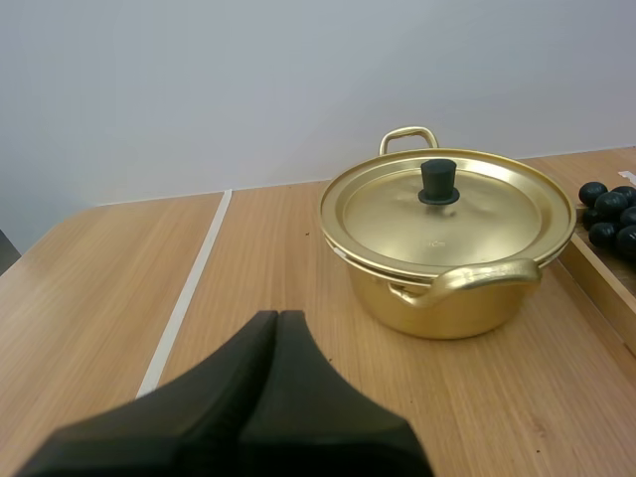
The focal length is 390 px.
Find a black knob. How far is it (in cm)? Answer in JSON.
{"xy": [437, 183], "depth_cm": 25.4}
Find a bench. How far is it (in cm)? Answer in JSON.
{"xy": [120, 278], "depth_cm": 36.9}
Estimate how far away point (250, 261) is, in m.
0.366
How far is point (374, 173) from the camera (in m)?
0.325
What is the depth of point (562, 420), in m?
0.208
